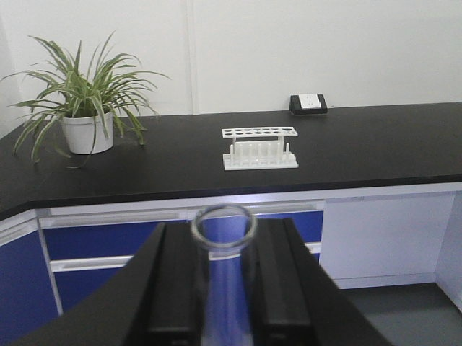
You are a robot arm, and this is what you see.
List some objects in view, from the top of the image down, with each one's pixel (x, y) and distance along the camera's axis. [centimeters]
- potted spider plant: [87, 105]; 109.8 cm
- white test tube rack: [265, 154]; 107.7 cm

